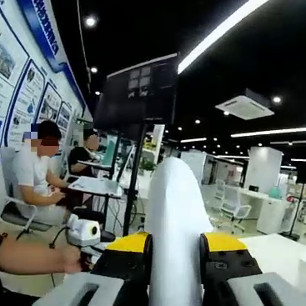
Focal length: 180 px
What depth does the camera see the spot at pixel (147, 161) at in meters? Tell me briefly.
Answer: Close to 3.46 meters.
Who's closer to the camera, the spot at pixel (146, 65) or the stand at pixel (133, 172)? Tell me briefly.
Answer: Should be the spot at pixel (146, 65).
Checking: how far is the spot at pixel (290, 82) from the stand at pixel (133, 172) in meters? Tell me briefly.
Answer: Roughly 3.09 meters in a straight line.
